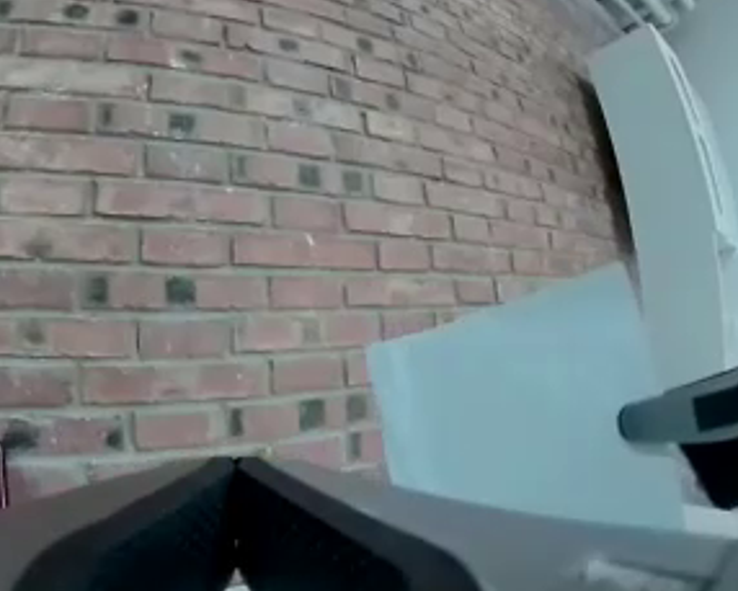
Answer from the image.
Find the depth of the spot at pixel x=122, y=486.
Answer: 7.4 cm
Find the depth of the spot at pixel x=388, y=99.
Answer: 68.3 cm
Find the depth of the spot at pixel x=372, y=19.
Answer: 69.3 cm
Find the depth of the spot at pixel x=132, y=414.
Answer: 39.2 cm
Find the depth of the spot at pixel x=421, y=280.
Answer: 68.2 cm
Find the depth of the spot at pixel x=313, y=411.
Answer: 54.1 cm
